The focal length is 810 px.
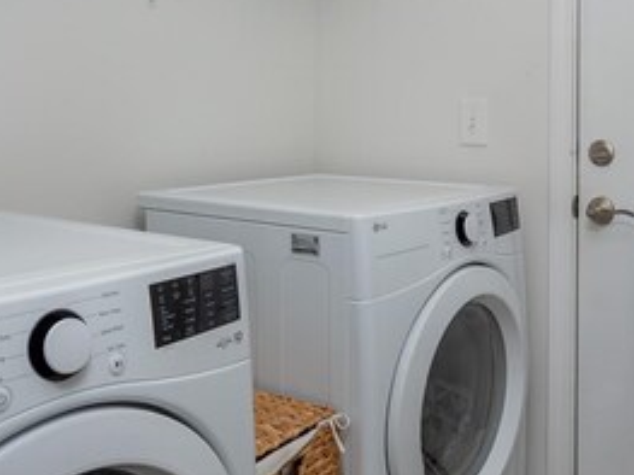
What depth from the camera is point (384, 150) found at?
230 centimetres

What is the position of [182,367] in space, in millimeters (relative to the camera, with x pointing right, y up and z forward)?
(-170, -162, 1053)

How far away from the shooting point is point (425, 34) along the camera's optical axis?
2165 mm

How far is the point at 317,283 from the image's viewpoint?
1.53 m

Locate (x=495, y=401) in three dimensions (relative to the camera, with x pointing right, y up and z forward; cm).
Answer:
(42, -38, 193)

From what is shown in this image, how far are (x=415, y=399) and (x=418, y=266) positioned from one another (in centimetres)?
25

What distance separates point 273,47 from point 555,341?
1.10 m

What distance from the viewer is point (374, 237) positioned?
1.48 m

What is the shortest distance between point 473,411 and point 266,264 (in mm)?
669

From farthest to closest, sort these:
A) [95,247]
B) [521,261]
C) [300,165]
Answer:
[300,165], [521,261], [95,247]

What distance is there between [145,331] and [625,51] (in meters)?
1.36

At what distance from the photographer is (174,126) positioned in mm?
2026

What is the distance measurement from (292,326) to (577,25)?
1012 millimetres

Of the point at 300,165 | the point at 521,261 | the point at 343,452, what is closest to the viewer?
the point at 343,452

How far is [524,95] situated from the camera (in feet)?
6.57

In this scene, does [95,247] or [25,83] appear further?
[25,83]

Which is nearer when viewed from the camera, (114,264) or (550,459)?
(114,264)

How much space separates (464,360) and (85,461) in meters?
1.16

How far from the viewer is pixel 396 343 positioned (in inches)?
60.7

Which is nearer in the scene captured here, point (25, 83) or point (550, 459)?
point (25, 83)

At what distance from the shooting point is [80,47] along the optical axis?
1.80 metres

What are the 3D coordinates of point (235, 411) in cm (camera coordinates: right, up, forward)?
(-11, -23, 114)

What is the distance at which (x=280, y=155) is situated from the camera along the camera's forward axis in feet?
7.67
